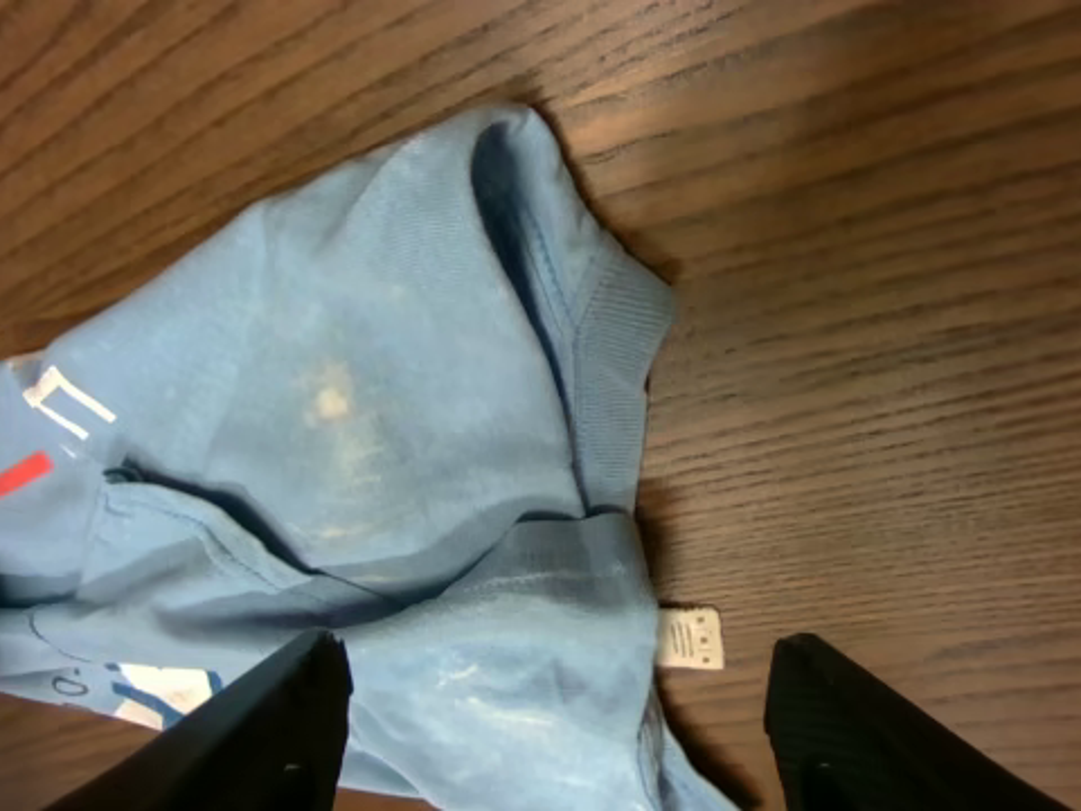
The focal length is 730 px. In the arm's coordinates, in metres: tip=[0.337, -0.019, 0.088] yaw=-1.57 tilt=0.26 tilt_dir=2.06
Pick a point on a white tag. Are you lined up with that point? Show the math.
White tag: pixel (690, 629)
Going straight down, the gripper lands at: (650, 345)
Offset right in the picture ≈ 0.019 m
Offset up in the picture ≈ -0.092 m
Picture right, in the arm's axes = (cos(yaw), sin(yaw)) = (cos(-1.57), sin(-1.57)) = (0.001, -1.000)
Picture up, in the arm's axes = (-sin(yaw), cos(yaw)) = (1.000, 0.001)
Move = offset right × picture right + offset up × picture up = 0.019 × (0.001, -1.000) + (-0.092) × (1.000, 0.001) = (-0.092, -0.019) m
Target = tip + move = (0.337, -0.019) + (-0.092, -0.019) = (0.245, -0.038) m
Distance to move = √((-0.092)² + (-0.019)²) = 0.094 m
Lined up (within 0.02 m)? 0.094 ≥ 0.02, so no
